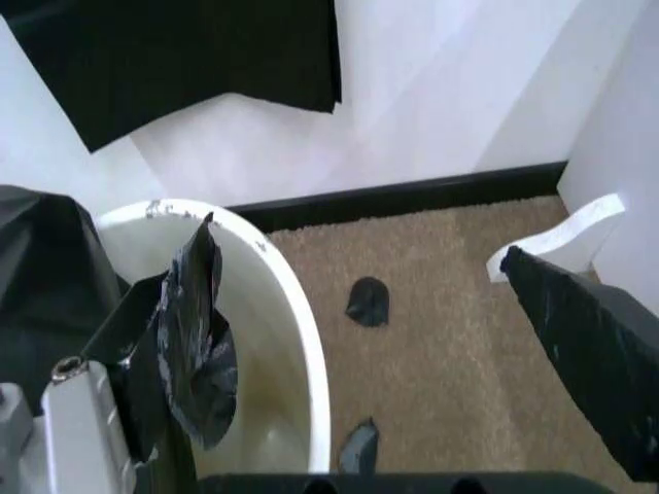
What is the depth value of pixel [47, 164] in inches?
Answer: Roughly 18.3 in.
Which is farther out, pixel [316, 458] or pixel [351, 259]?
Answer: That's pixel [351, 259].
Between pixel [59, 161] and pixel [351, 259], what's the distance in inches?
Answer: Around 17.0 in.
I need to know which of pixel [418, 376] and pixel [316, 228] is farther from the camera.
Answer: Pixel [316, 228] is the more distant one.
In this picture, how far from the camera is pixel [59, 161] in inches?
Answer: Approximately 18.2 in.
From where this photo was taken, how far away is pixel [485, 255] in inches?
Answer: Depth: 20.4 in.
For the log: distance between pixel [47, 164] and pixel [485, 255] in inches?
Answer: Around 25.4 in.
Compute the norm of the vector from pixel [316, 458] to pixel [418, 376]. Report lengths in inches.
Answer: Roughly 12.3 in.
